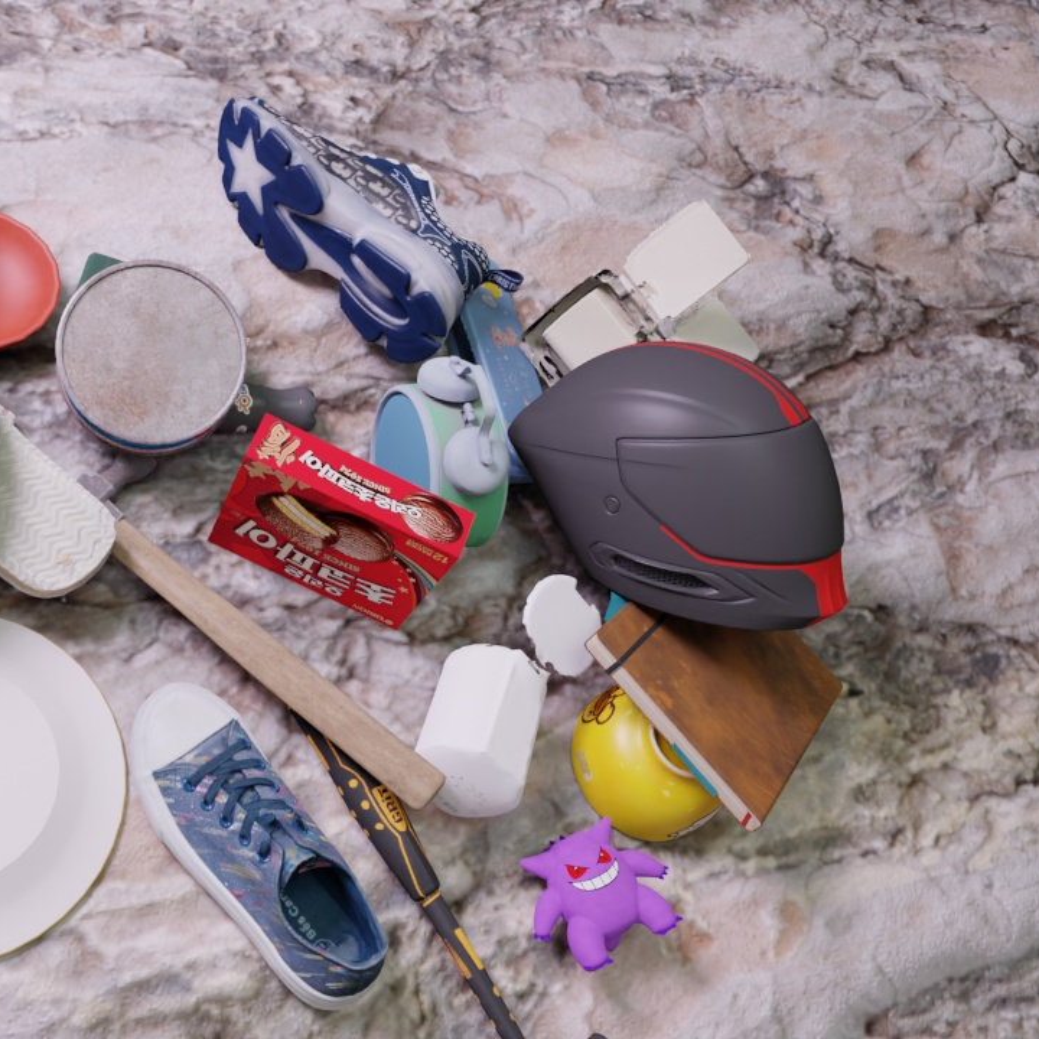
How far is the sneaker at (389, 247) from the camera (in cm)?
105.7
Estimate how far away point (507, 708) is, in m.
0.87
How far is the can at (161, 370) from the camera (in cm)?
92.2
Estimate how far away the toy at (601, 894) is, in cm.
89.3
